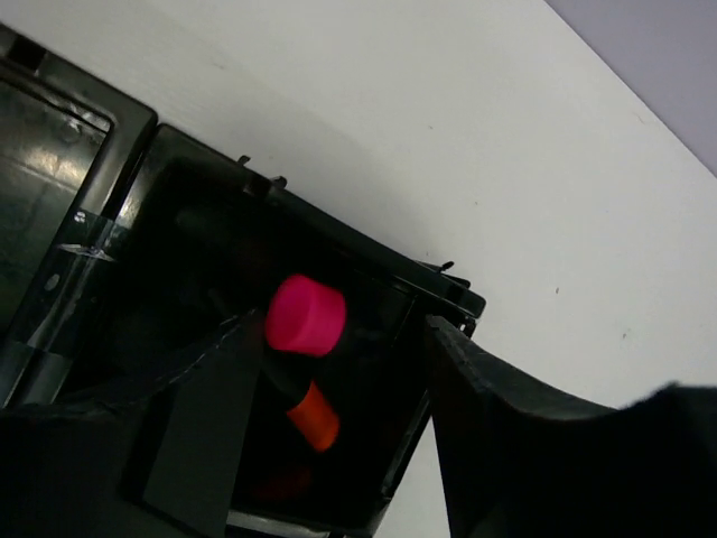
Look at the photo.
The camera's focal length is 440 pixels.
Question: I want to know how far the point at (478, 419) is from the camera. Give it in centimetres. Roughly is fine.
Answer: About 7 centimetres from the camera.

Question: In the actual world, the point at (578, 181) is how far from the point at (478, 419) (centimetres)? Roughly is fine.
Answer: My estimate is 27 centimetres.

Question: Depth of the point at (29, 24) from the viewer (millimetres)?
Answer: Maybe 180 millimetres.

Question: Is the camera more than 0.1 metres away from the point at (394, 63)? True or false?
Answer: True.

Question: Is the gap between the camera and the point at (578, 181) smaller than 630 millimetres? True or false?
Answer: True.

